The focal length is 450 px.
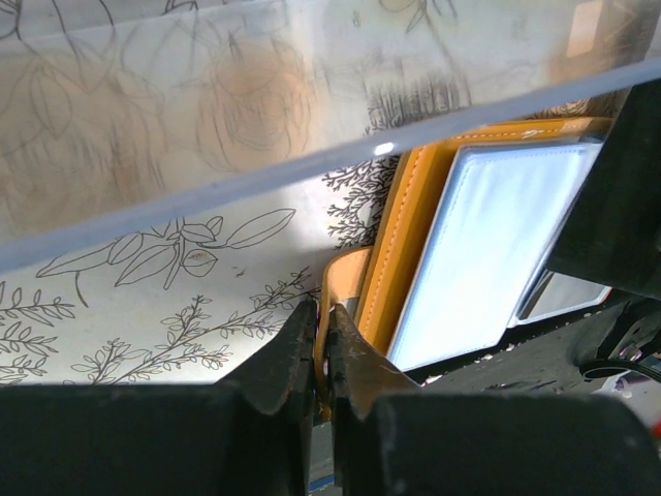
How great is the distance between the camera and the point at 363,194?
0.130 metres

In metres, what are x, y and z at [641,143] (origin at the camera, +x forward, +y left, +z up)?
(0.142, -0.100, 0.034)

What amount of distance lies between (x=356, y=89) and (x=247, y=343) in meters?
0.088

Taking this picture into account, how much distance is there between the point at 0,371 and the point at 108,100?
0.080m

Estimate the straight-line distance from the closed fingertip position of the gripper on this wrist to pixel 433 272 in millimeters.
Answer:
40

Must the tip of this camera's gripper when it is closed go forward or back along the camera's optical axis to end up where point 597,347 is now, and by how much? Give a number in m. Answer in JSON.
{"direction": "forward", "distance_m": 0.145}

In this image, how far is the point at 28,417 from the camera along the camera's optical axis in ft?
0.105

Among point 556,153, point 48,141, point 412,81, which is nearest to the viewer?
point 48,141

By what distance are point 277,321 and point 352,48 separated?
0.287 ft

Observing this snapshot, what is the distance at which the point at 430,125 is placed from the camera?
12.1cm

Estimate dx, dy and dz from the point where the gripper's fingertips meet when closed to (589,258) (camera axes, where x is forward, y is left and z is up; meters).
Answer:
(0.015, -0.099, 0.016)

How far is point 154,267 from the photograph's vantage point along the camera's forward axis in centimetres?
11.5

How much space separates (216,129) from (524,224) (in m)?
0.109

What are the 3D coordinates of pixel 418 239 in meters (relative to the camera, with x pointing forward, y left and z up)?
(0.143, -0.028, 0.003)

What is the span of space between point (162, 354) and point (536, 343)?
0.670 feet

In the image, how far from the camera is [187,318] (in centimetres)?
13.1

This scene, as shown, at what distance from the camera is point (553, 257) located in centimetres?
16.9

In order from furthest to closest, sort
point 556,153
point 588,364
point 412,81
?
1. point 588,364
2. point 556,153
3. point 412,81

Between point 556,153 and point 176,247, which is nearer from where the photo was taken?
point 176,247

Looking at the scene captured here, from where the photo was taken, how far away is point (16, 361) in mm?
115

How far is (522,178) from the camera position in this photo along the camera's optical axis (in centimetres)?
13.9

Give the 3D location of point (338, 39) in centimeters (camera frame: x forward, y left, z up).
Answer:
(9.9, -0.2, 4.6)

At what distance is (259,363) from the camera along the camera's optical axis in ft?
0.293

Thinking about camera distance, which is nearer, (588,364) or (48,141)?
(48,141)

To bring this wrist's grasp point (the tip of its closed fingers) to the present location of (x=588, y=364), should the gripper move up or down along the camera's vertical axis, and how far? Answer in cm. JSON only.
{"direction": "down", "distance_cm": 5.6}

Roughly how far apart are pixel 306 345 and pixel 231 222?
3.9 cm

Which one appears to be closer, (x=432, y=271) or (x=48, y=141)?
(x=48, y=141)
